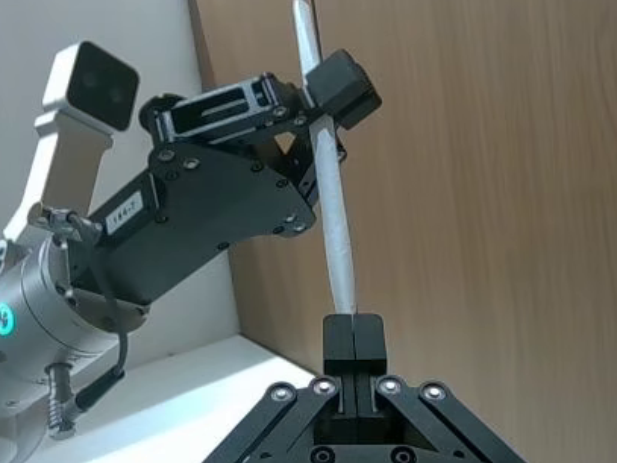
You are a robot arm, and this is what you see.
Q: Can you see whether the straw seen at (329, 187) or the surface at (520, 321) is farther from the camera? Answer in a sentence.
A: Between the straw seen at (329, 187) and the surface at (520, 321), the object deeper in the scene is the surface at (520, 321).
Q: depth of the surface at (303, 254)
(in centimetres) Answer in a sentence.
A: The depth at the surface at (303, 254) is 78.1 cm.
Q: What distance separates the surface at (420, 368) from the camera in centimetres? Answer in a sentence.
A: The camera is separated from the surface at (420, 368) by 62.5 cm.
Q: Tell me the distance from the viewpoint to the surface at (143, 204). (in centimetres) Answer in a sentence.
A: The photo places the surface at (143, 204) at a depth of 22.9 cm.
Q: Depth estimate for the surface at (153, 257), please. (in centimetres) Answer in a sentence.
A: Relative to the camera, the surface at (153, 257) sits at a depth of 24.4 cm.
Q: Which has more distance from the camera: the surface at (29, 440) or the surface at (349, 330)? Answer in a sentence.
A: Comparing the surface at (349, 330) with the surface at (29, 440), the object at greater depth is the surface at (29, 440).
